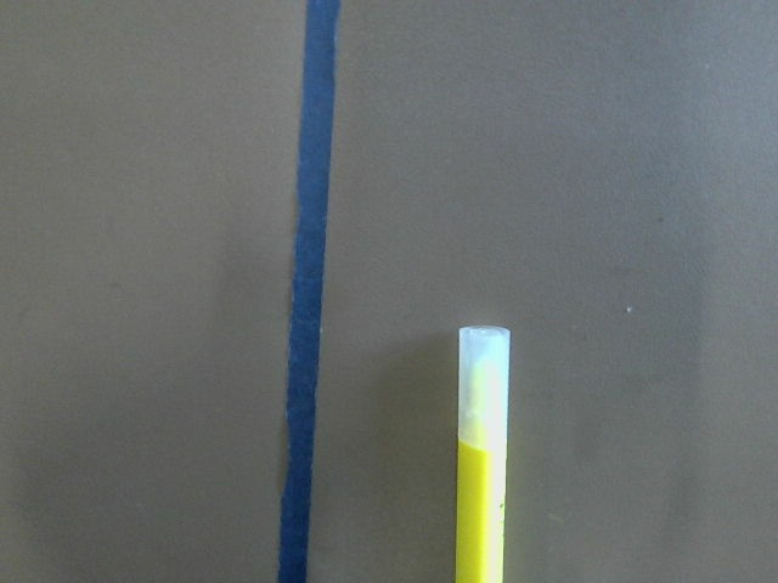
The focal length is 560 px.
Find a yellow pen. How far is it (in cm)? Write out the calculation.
Pixel: (484, 345)
Edges: (458, 454), (506, 455)
Apparent size = √((506 - 458)² + (455 - 454)²) = 48 px
Actual size ≈ 1.5 cm
Depth = focal length × actual size / apparent size = 560 × 1.5 / 48 = 17.5 cm
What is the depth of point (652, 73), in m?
0.169
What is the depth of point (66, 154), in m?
0.176
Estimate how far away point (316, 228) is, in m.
0.178
